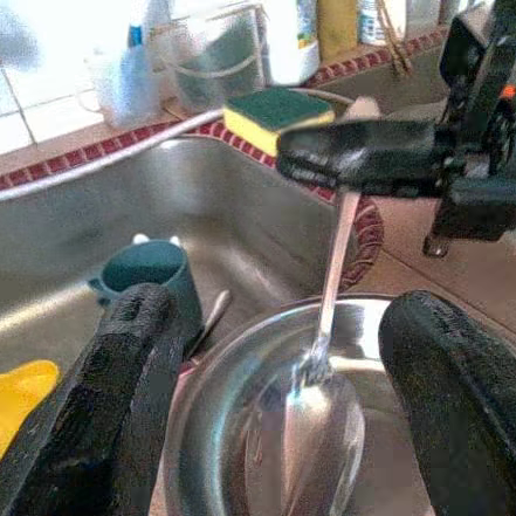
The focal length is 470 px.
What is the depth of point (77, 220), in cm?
49.9
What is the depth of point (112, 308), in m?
0.09
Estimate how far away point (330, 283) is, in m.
0.23
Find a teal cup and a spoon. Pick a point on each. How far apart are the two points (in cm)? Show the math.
Teal cup: at (158, 262), depth: about 46.2 cm
Spoon: at (307, 430), depth: about 19.7 cm
Difference across the image: about 13.7 cm
Depth difference = 46.2 - 19.7 = 26.5 cm
Straight-line distance = sqrt(difference across the image^2 + depth difference^2) = sqrt(13.7^2 + 26.5^2) = 29.8 cm
